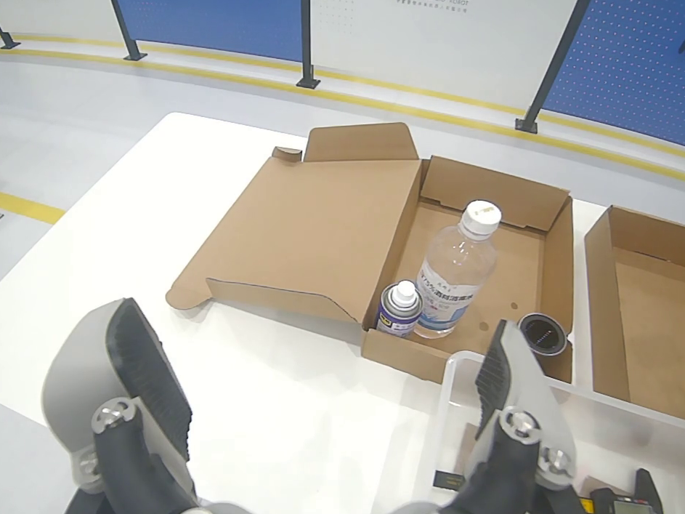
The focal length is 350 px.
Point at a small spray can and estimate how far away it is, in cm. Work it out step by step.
Pixel: (399, 312)
Edge pixels: (380, 301), (420, 314)
Apparent size = √((420 - 380)² + (314 - 301)²) = 42 px
Physical size ≈ 4.1 cm
Distance = focal length × physical size / apparent size = 350 × 4.1 / 42 = 34.2 cm
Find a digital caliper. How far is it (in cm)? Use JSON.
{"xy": [627, 509], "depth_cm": 31.4}
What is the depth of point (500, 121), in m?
2.12
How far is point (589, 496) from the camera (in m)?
0.34
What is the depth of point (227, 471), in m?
0.35
